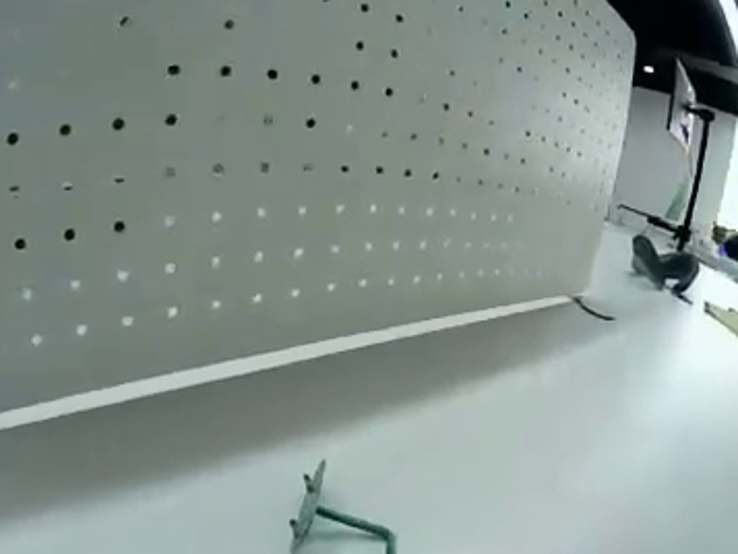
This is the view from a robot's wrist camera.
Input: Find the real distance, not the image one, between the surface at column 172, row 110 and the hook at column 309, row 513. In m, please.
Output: 0.193m.
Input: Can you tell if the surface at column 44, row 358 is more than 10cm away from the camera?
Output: Yes.
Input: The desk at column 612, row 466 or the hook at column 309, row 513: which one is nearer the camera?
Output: The hook.
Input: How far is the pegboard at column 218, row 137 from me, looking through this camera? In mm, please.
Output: 206mm.
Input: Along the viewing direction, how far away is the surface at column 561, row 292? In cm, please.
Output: 49.5cm.
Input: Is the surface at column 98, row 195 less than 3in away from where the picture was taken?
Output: No.
